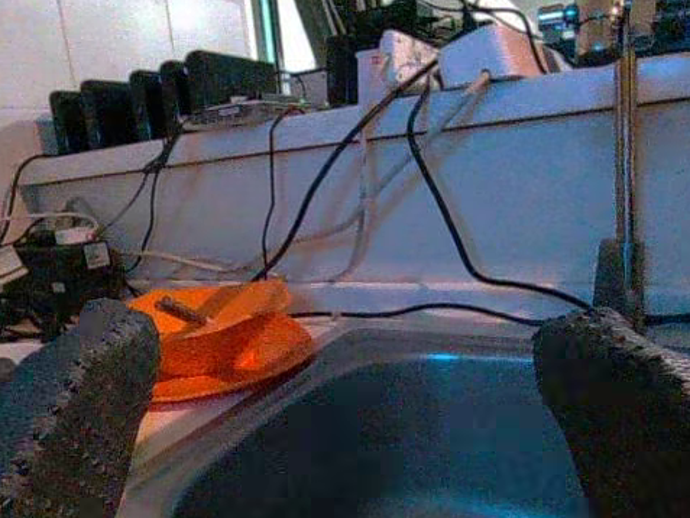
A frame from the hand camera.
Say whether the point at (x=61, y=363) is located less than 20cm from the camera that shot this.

yep

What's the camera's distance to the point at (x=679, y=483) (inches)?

2.8in from the camera.

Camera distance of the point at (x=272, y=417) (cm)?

Around 45.3cm.

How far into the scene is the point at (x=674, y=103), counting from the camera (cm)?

It's 49.2cm away.

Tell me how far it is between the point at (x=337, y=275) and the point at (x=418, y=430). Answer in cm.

22.2cm

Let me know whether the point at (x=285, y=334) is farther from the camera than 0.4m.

yep

